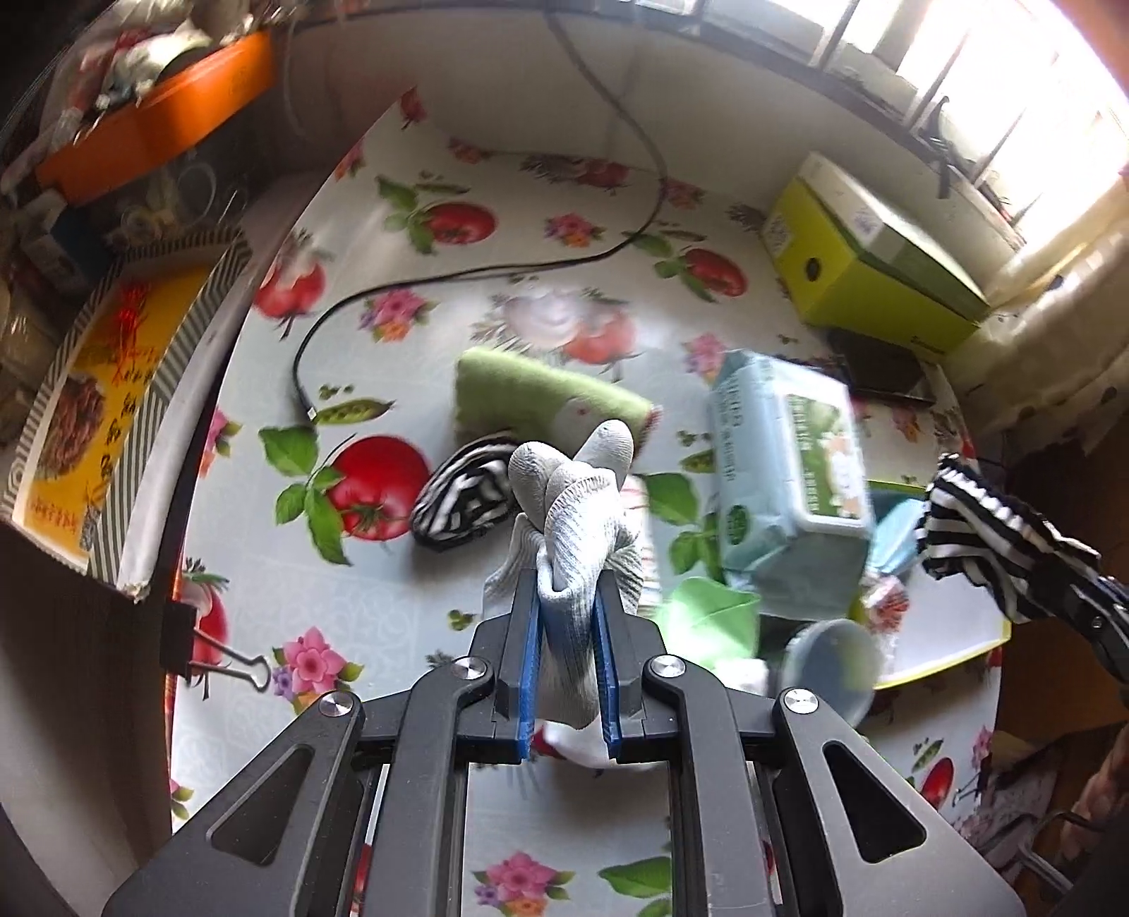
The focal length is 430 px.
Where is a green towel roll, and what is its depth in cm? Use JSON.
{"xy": [544, 396], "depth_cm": 22.6}
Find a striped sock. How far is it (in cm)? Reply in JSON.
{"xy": [463, 505], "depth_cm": 22.5}
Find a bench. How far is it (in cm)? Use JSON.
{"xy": [396, 586], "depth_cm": 22.5}
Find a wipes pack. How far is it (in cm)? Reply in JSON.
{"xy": [787, 480], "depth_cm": 21.7}
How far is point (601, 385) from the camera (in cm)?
23.0
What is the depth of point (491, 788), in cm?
19.1
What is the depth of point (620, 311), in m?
0.324
